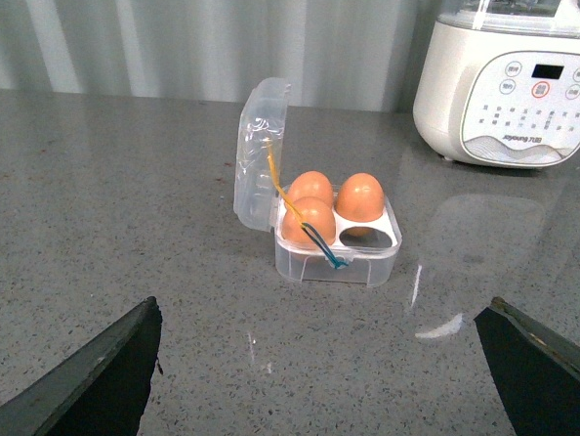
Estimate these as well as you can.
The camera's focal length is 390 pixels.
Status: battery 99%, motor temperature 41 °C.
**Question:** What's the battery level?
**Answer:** The battery is at 99%.

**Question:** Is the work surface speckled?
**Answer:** Yes, it has small light specks.

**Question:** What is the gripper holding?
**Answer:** The gripper isn't holding anything.

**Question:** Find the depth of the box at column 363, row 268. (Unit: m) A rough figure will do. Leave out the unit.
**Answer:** 0.30

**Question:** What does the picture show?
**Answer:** An open clear plastic carton holds three brown eggs, with a yellow and blue strand across it, on a dark countertop near a white appliance, with two black gripper fingers at the bottom edges.

